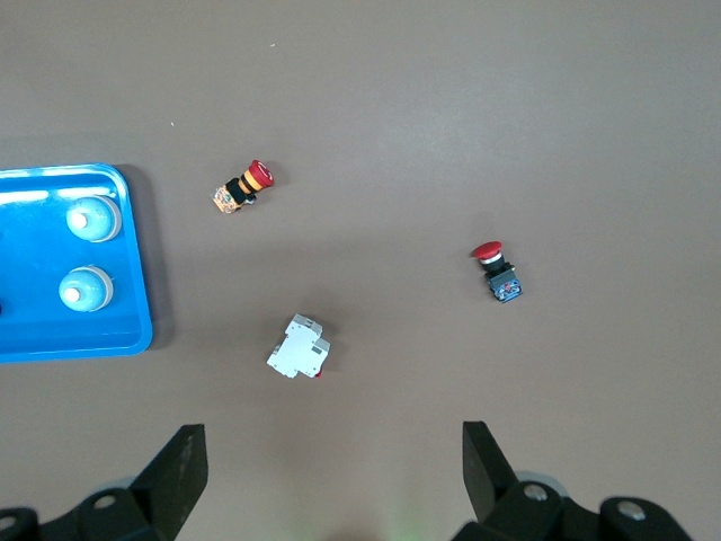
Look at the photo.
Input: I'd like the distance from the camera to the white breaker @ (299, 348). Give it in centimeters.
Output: 59.5
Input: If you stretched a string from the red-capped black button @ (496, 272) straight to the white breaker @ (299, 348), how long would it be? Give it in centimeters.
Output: 28.4
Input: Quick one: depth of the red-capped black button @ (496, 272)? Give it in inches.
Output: 22.8
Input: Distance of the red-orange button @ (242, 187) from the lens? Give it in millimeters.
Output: 562
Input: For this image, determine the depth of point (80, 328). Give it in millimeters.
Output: 634
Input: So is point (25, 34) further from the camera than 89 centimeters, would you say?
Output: No.
